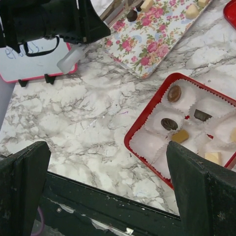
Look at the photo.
fingertips to the red box seen at (148, 107) along approach axis (inches):
8.7
the red box seen at (148, 107) side relative to gripper (left/right):
right
